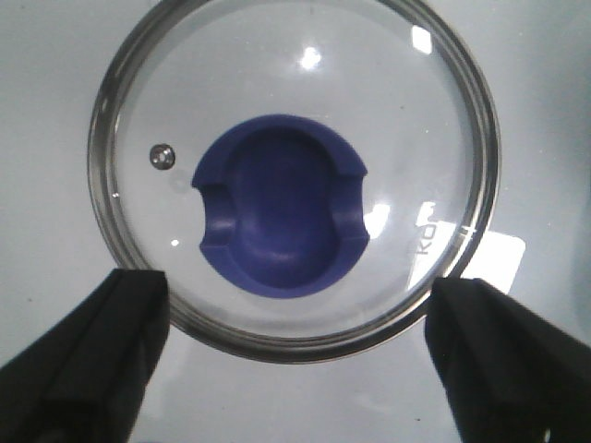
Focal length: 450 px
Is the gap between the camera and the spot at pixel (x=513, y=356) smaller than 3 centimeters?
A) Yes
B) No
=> B
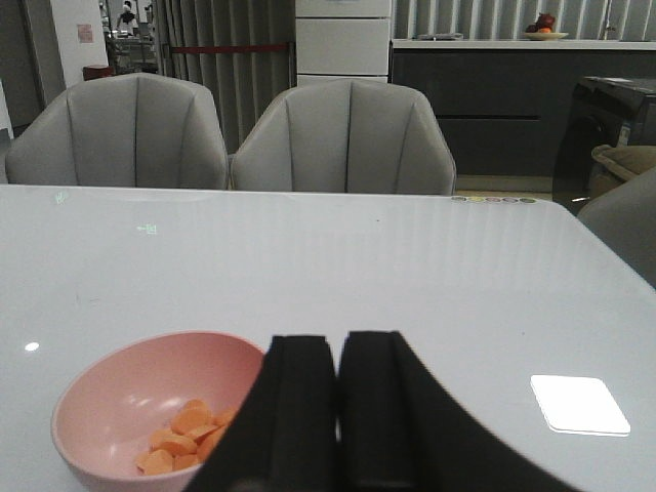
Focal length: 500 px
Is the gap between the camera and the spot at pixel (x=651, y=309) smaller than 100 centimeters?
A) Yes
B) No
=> A
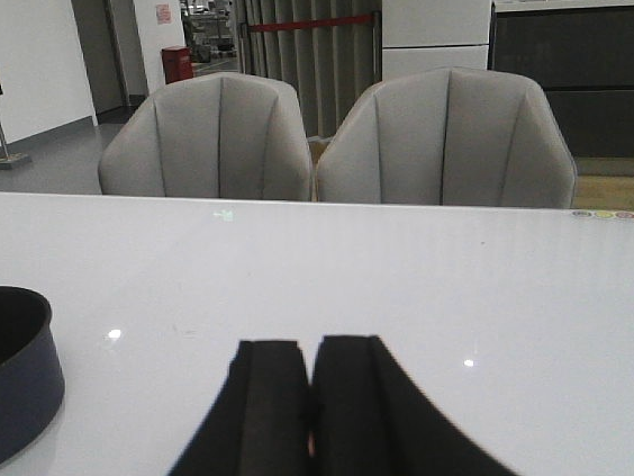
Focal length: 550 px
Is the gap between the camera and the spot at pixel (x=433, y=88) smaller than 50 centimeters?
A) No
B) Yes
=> A
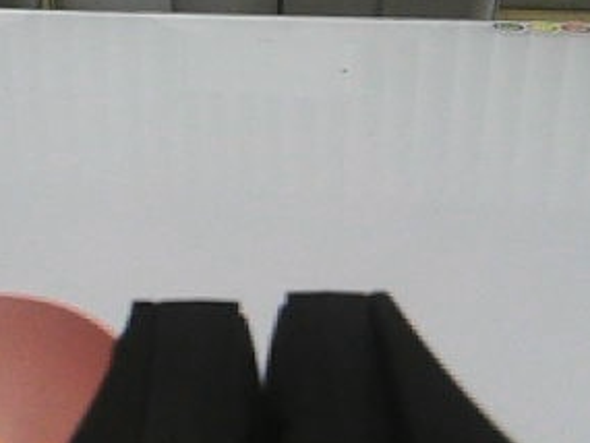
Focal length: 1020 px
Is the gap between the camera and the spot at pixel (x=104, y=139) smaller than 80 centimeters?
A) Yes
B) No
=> A
